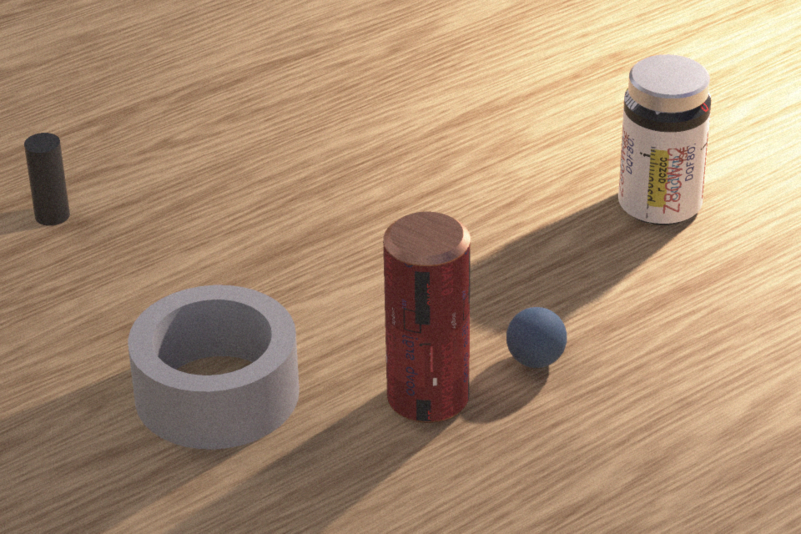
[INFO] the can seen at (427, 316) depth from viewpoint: 1.30 meters
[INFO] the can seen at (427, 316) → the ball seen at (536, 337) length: 0.10 meters
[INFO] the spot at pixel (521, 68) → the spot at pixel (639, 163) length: 0.23 meters
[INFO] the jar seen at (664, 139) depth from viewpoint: 1.47 meters
